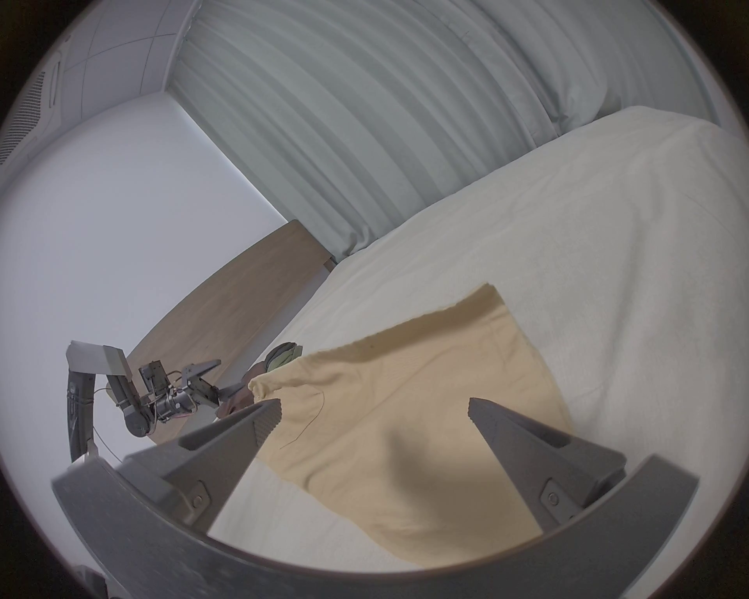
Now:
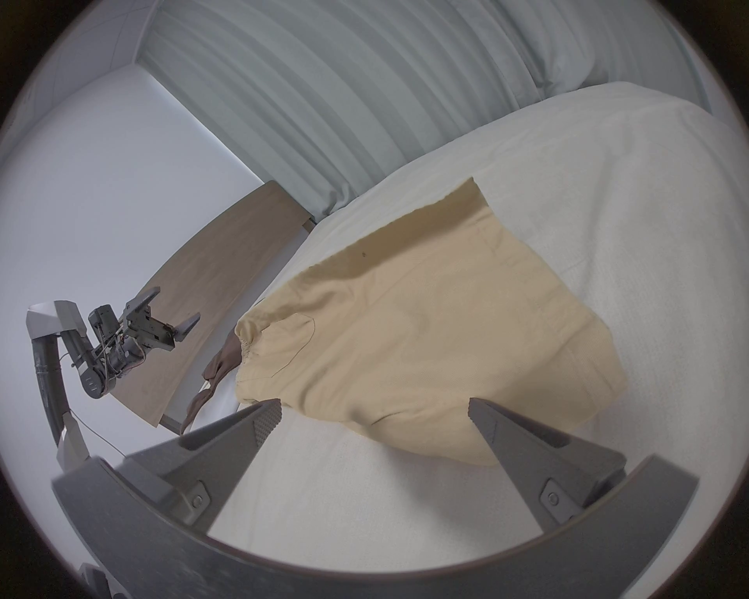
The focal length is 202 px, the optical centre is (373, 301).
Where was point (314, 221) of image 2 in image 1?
[334, 261]
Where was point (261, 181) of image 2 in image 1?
[284, 220]
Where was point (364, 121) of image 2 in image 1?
[383, 165]
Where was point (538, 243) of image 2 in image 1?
[553, 357]
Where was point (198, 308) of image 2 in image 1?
[216, 342]
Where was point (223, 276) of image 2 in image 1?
[243, 312]
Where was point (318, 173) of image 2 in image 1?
[339, 215]
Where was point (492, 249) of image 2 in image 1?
[504, 359]
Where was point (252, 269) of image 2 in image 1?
[271, 307]
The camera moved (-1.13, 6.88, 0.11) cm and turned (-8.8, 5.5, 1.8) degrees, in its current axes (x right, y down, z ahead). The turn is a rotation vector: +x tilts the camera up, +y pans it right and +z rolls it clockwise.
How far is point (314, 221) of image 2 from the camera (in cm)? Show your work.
In image 1: (334, 261)
Lens distortion: small
With the camera's turn undone = (334, 261) rotated by (8.8, -5.5, -1.8) degrees = (309, 228)
Disparity in y = 228 - 221 = 7 px, too small to triangulate
Depth by eye ≈ 136.1 cm
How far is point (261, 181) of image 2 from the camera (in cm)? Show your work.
In image 1: (284, 220)
Lens distortion: too large to triangulate
Depth by eye ≈ 116.7 cm
